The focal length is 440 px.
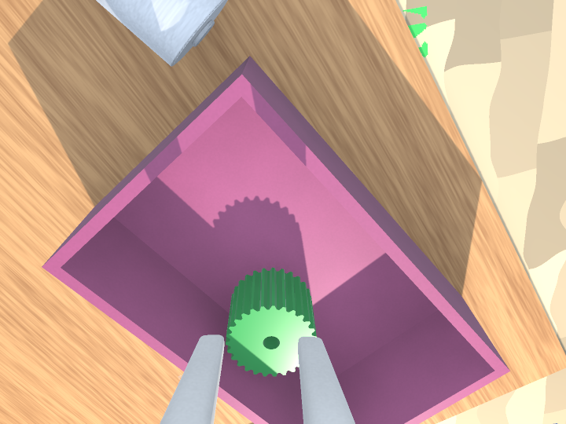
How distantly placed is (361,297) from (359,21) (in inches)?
4.02

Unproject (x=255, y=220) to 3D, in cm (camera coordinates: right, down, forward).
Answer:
(-1.0, 0.3, 16.1)

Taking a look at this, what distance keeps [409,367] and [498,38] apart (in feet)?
0.398

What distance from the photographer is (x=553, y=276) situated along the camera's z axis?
18.1cm

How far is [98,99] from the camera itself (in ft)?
0.472

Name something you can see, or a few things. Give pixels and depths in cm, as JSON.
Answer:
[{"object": "tray", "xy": [278, 224], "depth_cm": 16.2}, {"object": "gear", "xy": [268, 316], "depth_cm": 15.0}]

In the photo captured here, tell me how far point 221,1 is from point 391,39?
56 mm

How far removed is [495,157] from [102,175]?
0.461 feet

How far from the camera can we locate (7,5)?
13.2 centimetres

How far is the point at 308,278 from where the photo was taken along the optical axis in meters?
0.172

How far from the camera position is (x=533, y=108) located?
5.93 inches

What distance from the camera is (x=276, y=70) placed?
0.464 ft

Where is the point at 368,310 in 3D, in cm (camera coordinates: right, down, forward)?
(3.5, 4.0, 18.0)

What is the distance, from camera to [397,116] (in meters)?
0.149

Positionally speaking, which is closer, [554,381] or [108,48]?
[108,48]

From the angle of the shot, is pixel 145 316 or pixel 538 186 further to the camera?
pixel 538 186

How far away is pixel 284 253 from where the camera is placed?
167mm
